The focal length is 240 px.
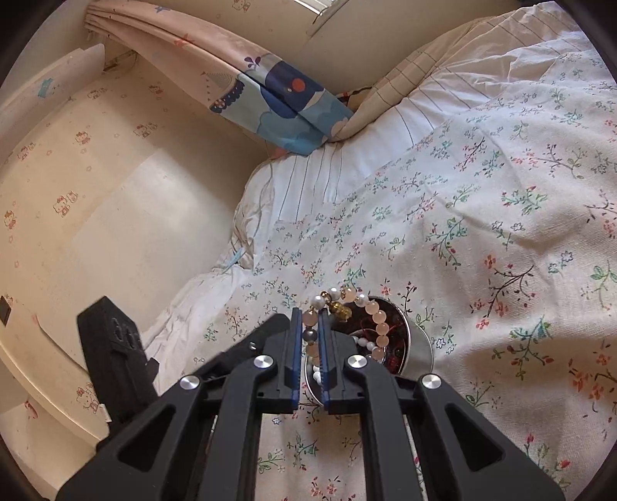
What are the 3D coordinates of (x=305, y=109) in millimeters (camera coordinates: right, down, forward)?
(-18, -549, 751)

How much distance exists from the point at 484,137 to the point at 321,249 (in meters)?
0.33

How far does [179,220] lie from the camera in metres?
0.84

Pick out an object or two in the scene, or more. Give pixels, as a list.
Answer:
- tin (422,347)
- pink bead bracelet (376,316)
- wall (96,192)

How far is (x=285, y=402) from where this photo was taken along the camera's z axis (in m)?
0.06

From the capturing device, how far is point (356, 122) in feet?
2.27

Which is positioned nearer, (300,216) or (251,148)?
(300,216)

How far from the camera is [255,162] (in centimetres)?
114.2

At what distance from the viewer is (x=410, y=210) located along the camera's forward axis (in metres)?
0.27

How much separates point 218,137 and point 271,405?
1.29 meters

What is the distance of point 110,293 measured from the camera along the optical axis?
1.991 ft

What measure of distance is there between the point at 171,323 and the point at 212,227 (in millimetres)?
471

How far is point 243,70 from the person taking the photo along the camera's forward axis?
66.8 centimetres

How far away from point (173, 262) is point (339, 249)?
27.53 inches

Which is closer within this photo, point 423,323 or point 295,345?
point 295,345

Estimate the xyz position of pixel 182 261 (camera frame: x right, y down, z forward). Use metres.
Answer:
(-0.483, 0.010, 0.808)

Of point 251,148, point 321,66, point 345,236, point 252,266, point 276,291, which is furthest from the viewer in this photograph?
point 251,148

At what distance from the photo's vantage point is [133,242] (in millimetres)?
706
